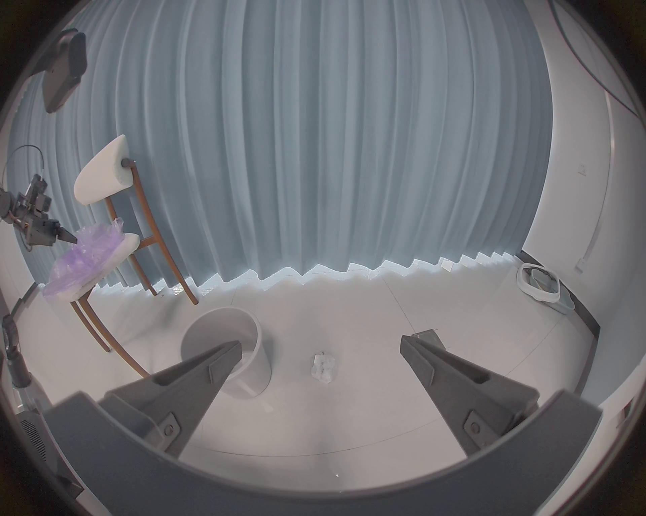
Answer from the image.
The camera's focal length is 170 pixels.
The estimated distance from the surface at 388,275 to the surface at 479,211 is 67.5cm.
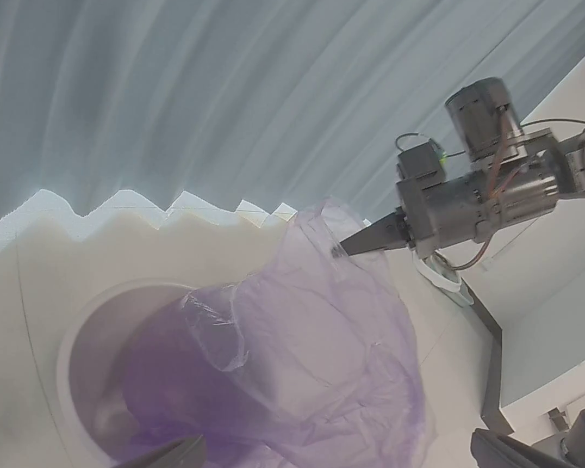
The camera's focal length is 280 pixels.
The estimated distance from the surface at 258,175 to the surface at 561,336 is 150.8cm.
